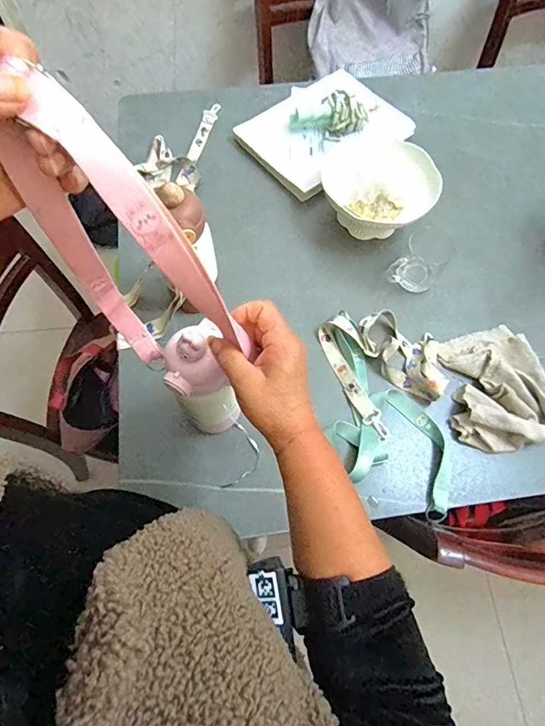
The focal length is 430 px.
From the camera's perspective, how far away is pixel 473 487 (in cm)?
59.1

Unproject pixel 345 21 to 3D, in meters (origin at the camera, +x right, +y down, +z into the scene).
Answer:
(0.196, -0.921, 1.134)

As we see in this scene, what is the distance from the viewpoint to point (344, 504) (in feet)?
1.100

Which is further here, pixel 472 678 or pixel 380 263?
pixel 472 678

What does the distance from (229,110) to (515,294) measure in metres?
0.666

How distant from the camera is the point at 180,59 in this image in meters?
1.379

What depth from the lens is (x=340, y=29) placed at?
1.145m

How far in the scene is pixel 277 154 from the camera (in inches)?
31.99

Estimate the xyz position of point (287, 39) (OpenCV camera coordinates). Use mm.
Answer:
(44, -922, 1200)

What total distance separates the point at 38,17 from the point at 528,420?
1.697 meters

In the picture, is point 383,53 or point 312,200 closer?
point 312,200

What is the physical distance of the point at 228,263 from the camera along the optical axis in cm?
73.0

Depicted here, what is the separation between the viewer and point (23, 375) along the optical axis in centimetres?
158.1

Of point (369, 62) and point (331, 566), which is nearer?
point (331, 566)

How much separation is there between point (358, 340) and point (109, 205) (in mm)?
468

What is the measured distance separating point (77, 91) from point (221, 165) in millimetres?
976

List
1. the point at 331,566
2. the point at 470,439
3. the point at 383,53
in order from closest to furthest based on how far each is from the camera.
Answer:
the point at 331,566 → the point at 470,439 → the point at 383,53

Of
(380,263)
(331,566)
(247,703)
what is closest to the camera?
(247,703)

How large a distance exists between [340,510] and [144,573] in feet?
0.550

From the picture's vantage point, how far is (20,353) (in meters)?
1.556

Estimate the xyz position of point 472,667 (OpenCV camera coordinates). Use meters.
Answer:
(0.585, 0.888, 1.260)

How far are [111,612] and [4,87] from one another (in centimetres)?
24.2

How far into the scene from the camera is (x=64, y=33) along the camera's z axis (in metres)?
1.312
